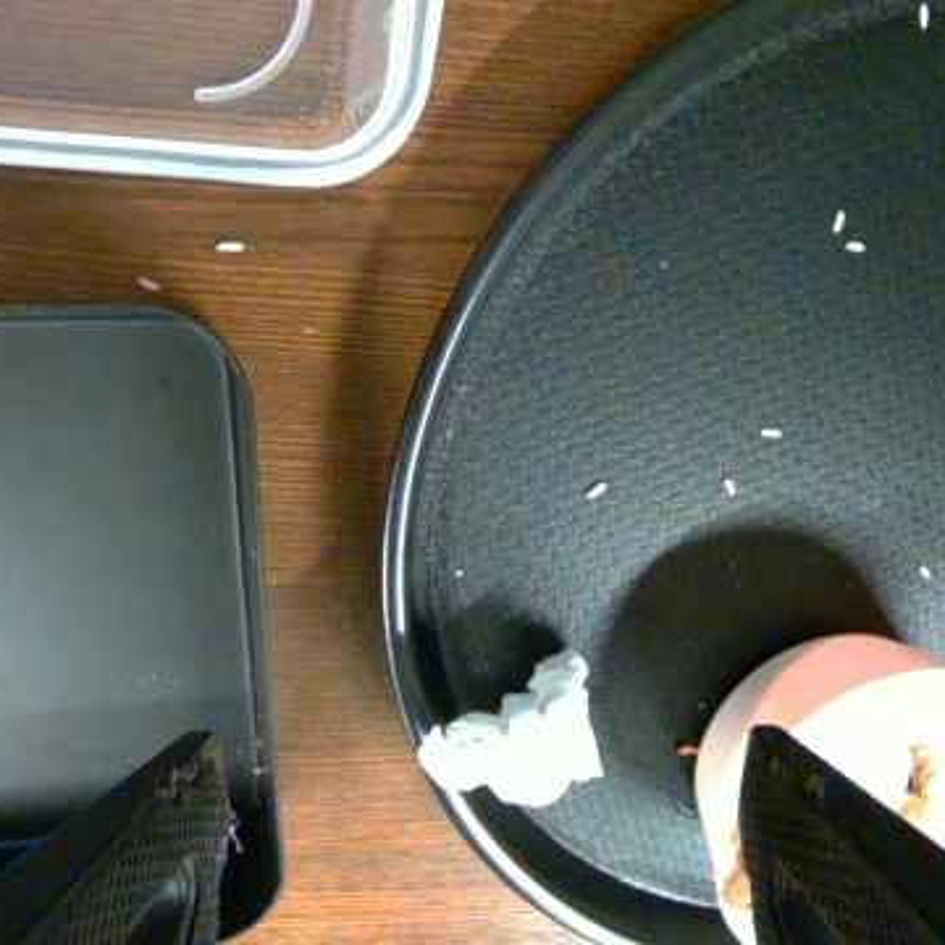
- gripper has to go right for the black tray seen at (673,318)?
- yes
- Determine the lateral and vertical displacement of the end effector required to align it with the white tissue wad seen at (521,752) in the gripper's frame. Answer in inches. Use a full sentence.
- In the gripper's frame, pointing the fingers straight at the white tissue wad seen at (521,752) calls for a shift of 0.4 inches to the right and 4.7 inches down.
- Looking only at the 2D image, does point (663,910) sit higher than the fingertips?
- No.
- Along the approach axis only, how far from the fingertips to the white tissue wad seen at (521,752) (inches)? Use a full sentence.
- Along the tool axis, the white tissue wad seen at (521,752) sits beyond the tool tip by 5.0 inches.
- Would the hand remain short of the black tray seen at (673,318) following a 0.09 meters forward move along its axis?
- yes
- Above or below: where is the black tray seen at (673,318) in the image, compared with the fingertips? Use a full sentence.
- The black tray seen at (673,318) appears above the fingertips in the image.
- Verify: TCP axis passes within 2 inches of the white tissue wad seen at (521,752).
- no
